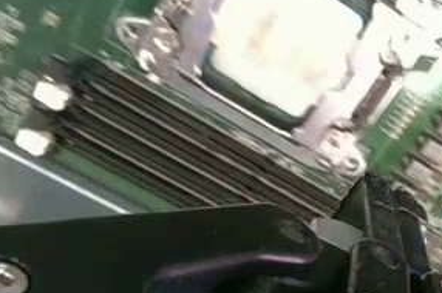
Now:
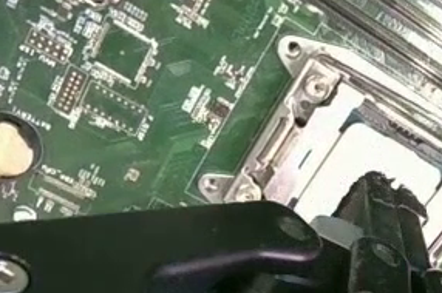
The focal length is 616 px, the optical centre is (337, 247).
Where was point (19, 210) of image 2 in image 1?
out of view
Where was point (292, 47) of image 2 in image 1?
out of view
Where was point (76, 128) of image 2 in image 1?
out of view
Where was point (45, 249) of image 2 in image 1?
on the gripper
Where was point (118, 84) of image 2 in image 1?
out of view
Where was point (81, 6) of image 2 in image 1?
out of view
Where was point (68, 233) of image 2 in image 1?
on the gripper
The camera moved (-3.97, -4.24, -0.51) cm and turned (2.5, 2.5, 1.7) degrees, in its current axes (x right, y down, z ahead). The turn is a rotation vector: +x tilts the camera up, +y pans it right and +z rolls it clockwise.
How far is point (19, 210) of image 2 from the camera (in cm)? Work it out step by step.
Same point in image 1: out of view, so can't triangulate
Estimated depth ≈ 22.0 cm
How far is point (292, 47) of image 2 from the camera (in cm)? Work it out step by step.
Same point in image 1: out of view, so can't triangulate
Estimated depth ≈ 19.8 cm
